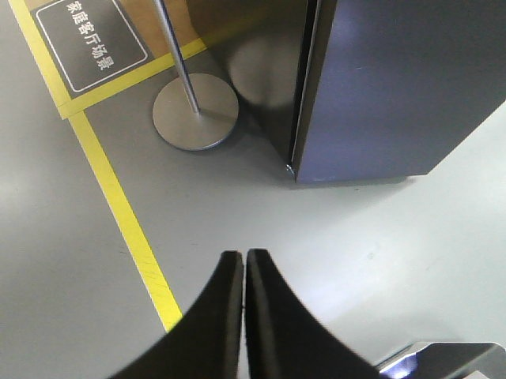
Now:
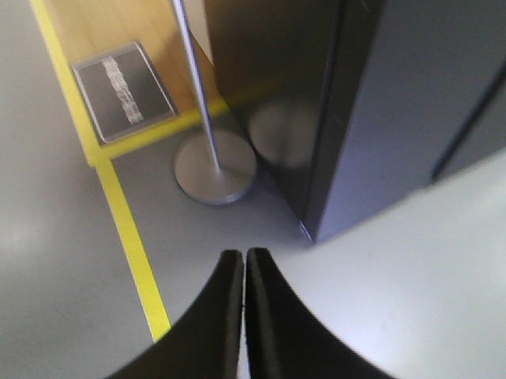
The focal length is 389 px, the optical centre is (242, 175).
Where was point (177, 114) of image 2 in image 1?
[150, 56]
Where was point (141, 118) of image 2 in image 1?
[111, 62]
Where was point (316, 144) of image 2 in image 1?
[296, 83]
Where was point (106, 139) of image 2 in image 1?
[76, 88]
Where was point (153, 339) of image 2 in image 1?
[145, 287]
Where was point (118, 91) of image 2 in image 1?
[85, 36]
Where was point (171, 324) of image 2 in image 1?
[161, 271]
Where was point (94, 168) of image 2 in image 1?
[67, 120]
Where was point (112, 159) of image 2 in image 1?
[85, 109]
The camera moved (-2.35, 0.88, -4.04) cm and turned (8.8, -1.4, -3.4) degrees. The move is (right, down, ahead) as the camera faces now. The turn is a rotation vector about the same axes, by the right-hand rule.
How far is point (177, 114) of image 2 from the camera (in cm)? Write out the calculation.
Match in image 1: (150, 56)
Lens distortion: small
Corrected for the turn = (150, 56) rotated by (-8.8, 1.4, 3.4) degrees = (168, 115)
Shift in x = 168 - 177 = -9 px, too small to triangulate
Depth by eye ~ 140.9 cm
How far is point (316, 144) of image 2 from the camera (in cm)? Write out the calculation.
Match in image 1: (296, 83)
Lens distortion: small
Corrected for the turn = (296, 83) rotated by (-8.8, 1.4, 3.4) degrees = (308, 148)
Shift in x = 308 - 316 = -8 px, too small to triangulate
Depth by eye ~ 79.8 cm
